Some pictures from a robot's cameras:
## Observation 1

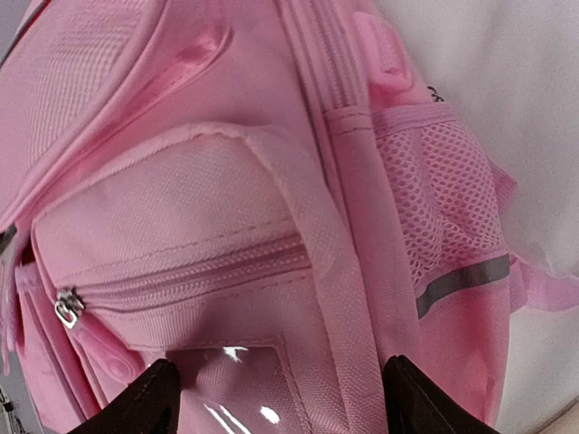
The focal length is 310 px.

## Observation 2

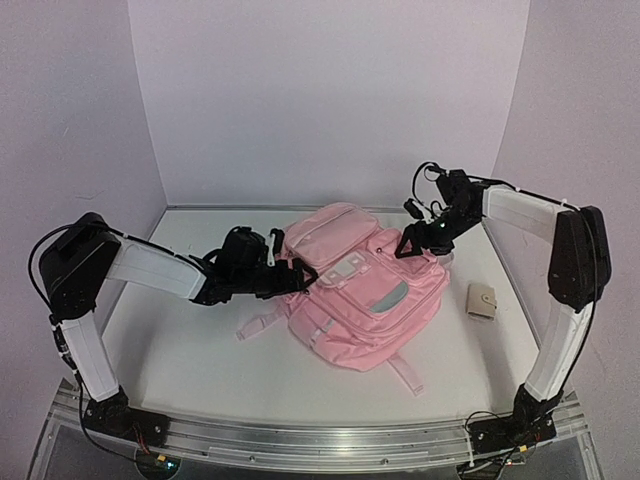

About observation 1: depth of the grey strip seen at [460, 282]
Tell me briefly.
About 12.7 centimeters.
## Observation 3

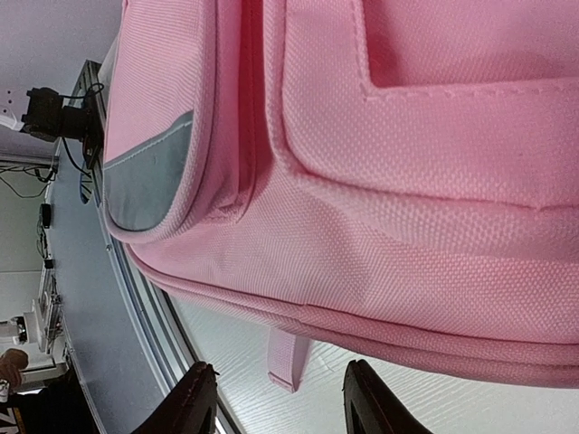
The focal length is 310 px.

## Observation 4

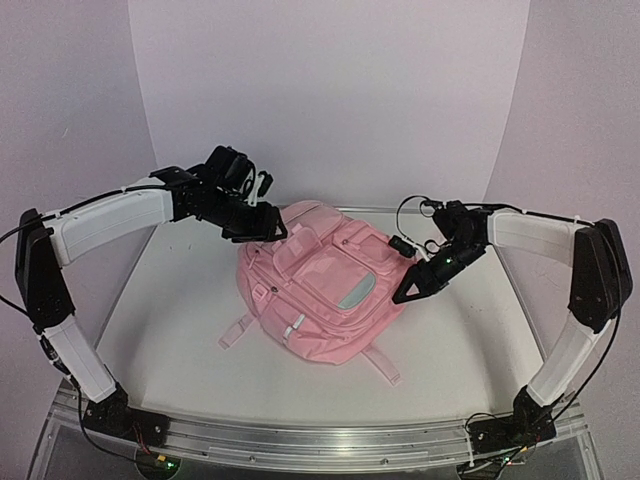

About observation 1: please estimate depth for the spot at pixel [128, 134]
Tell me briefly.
I'd estimate 9.9 centimeters.
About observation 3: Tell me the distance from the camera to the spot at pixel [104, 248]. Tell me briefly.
It's about 45.1 centimeters away.
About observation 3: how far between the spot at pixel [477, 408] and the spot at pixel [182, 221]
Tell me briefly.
My estimate is 21.1 centimeters.
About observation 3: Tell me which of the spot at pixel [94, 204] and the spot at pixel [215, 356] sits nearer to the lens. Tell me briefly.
The spot at pixel [215, 356].
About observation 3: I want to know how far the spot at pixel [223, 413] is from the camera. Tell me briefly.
Around 28.9 centimeters.
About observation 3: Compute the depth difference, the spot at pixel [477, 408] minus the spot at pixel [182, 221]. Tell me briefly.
About 7.5 centimeters further away.
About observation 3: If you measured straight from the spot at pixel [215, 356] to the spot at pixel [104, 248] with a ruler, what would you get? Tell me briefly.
Estimated: 28.4 centimeters.
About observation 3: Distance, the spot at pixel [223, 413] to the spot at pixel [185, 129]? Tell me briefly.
It comes to 32.4 centimeters.
